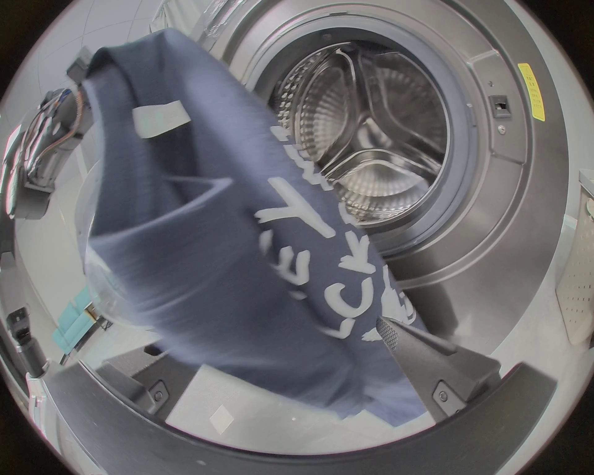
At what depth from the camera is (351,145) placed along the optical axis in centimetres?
40.3

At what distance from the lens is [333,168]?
1.586 ft

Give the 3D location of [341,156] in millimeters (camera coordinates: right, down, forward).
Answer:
(133, -244, 443)

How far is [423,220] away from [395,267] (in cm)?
8.5

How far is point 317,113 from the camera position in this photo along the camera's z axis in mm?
422

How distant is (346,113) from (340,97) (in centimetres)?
5.2

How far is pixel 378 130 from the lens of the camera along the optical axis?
0.337m

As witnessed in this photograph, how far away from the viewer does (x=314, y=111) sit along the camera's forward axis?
423 mm

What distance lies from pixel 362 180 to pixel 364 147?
0.351 feet

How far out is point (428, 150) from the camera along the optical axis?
11.95 inches

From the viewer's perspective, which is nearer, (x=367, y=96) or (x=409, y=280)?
(x=409, y=280)

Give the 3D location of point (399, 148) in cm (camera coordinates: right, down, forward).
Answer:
(26.3, -22.7, 33.8)

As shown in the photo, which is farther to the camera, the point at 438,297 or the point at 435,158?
the point at 435,158

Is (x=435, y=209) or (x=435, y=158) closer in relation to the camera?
(x=435, y=209)

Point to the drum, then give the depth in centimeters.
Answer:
(371,135), 35.5 centimeters

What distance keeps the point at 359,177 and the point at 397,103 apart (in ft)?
0.781

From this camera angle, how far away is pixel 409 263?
19.6cm

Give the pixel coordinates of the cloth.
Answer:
(235, 259)

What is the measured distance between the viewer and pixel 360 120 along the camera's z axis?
34.4cm
